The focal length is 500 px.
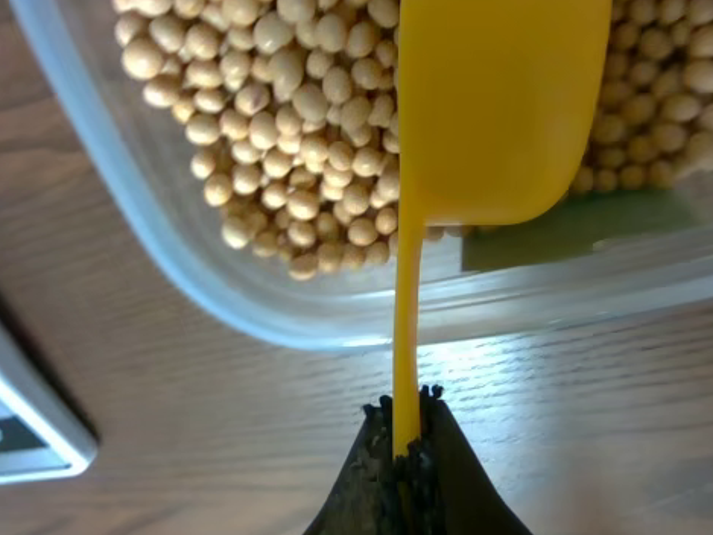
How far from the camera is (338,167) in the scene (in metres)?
0.110

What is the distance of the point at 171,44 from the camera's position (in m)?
0.098

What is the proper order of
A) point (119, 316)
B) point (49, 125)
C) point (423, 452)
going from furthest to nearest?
point (119, 316) → point (49, 125) → point (423, 452)

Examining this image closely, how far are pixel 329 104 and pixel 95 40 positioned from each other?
4.5 cm

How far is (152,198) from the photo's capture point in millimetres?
105

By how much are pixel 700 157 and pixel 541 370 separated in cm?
10.8

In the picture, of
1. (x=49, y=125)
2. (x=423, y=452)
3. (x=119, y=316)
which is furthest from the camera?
(x=119, y=316)

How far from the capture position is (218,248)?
11.2 centimetres

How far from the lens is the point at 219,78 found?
0.103 meters

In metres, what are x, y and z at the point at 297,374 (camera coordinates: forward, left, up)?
(0.214, 0.025, -0.046)

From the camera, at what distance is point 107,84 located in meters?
0.098

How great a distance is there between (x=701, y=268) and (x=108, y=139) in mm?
115

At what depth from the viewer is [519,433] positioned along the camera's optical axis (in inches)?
7.95

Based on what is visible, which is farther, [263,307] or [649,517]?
[649,517]

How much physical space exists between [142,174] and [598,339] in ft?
0.512

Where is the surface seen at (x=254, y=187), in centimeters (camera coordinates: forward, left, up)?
(11.4, 2.3, 1.8)

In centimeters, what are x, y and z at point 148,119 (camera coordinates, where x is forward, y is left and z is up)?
(10.4, 4.2, 3.0)

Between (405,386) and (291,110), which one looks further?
(291,110)

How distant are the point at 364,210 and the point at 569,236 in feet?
0.151

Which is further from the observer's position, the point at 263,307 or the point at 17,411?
the point at 17,411

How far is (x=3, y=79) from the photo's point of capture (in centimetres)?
18.2

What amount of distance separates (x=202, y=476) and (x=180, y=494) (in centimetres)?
2.4

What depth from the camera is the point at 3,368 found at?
227 millimetres
